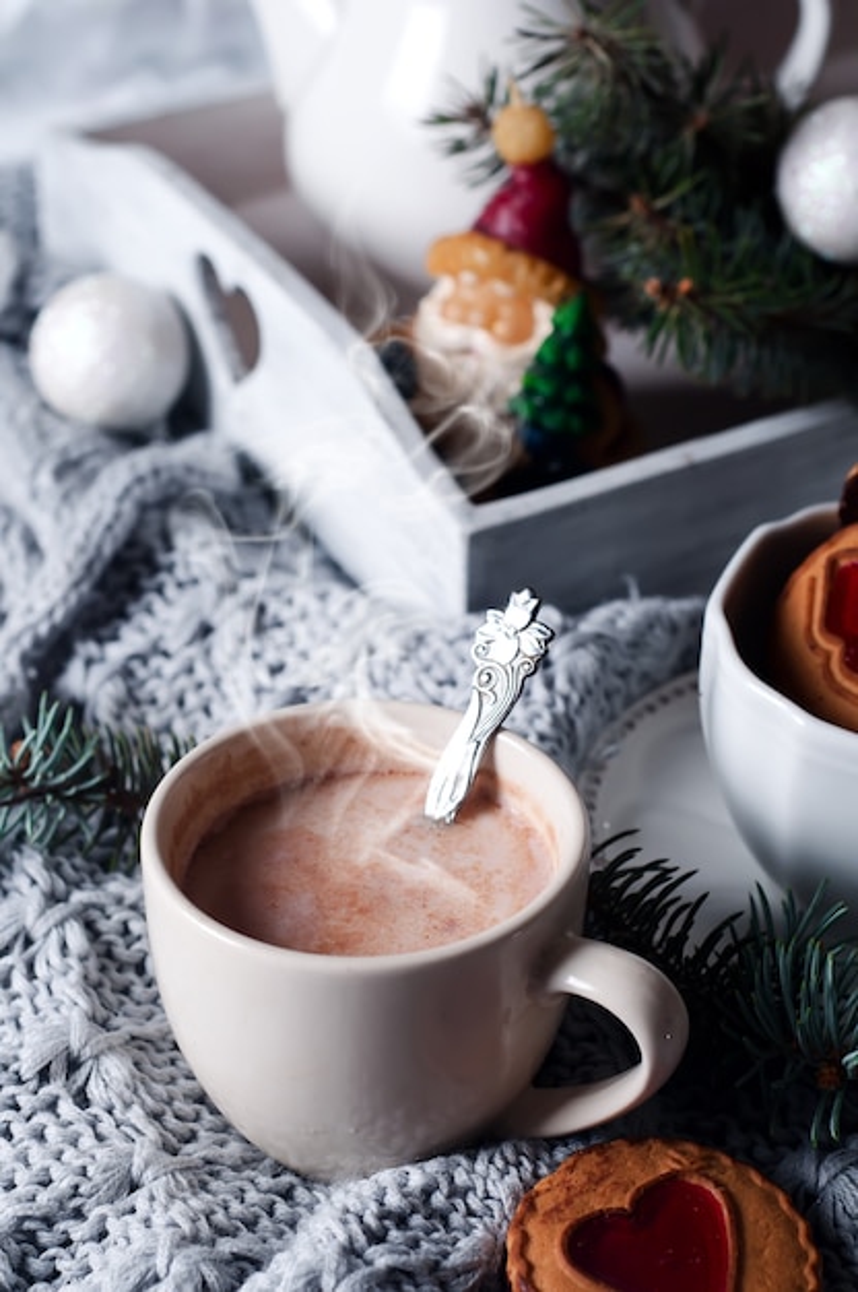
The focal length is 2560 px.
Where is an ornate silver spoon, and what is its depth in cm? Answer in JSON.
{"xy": [489, 696], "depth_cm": 51.6}
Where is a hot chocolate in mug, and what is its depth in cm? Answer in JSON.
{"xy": [384, 942], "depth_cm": 49.3}
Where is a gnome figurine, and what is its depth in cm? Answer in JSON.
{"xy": [516, 335], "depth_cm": 66.1}
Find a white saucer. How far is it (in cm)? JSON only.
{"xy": [671, 801], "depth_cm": 58.3}
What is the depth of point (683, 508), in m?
0.65
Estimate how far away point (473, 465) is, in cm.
65.2
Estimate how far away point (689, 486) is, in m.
0.65
